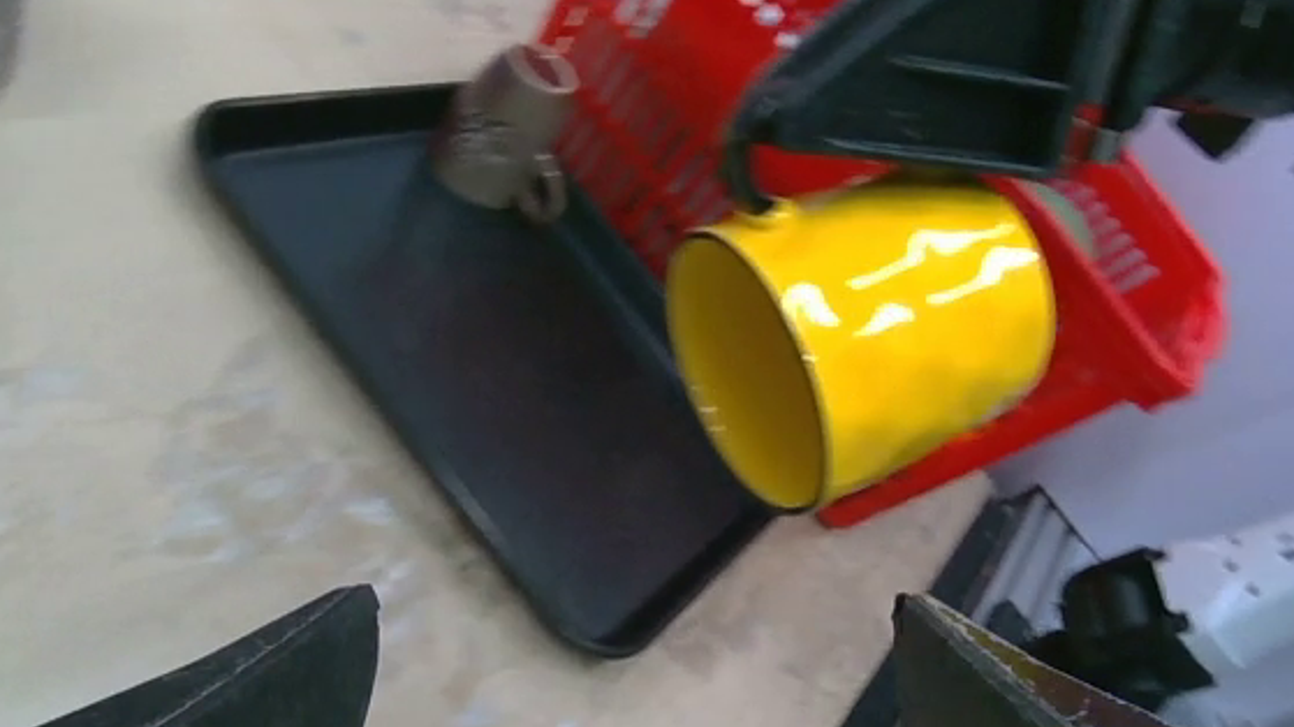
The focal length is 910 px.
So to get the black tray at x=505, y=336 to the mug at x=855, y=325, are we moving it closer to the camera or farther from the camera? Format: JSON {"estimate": "closer"}
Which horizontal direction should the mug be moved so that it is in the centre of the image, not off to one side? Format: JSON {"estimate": "left"}
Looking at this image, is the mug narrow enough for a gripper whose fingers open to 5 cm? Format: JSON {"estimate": false}
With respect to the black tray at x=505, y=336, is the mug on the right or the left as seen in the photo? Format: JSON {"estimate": "right"}
